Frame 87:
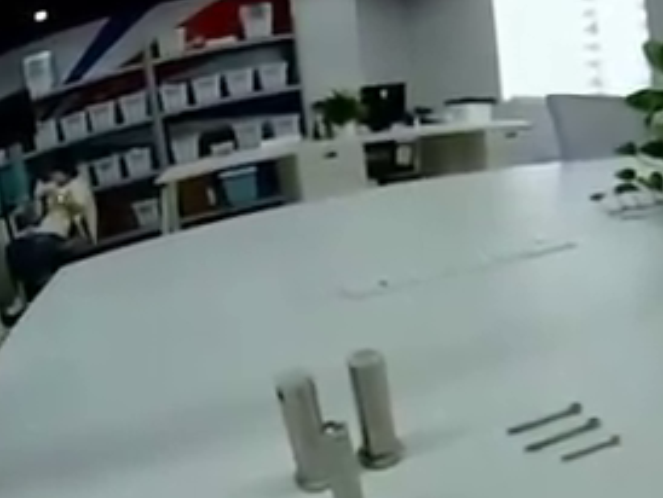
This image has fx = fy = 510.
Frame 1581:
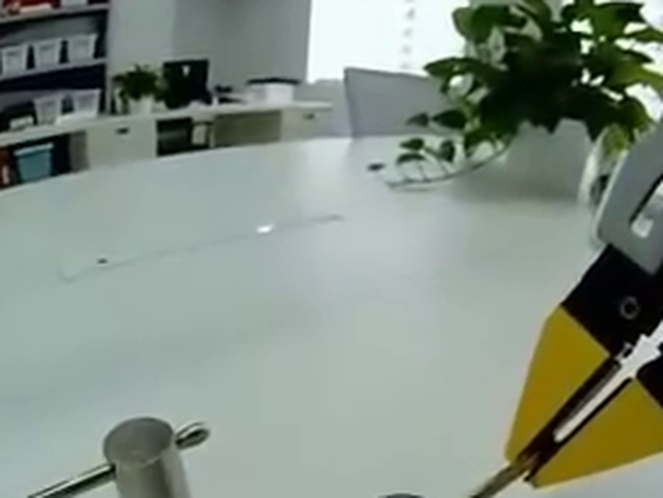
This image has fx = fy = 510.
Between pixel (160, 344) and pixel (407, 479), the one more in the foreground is pixel (407, 479).
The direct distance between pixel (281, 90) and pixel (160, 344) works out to 3.35 m.
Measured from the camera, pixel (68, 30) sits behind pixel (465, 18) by 3.18 m.
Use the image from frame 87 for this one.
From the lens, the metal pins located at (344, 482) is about 0.21 m away.
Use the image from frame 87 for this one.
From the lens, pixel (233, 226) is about 1.02 m away.
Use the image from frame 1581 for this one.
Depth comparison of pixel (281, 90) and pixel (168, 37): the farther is pixel (168, 37).
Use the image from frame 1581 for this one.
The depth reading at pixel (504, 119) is 0.73 m.
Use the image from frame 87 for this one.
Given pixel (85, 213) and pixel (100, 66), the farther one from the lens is pixel (100, 66).
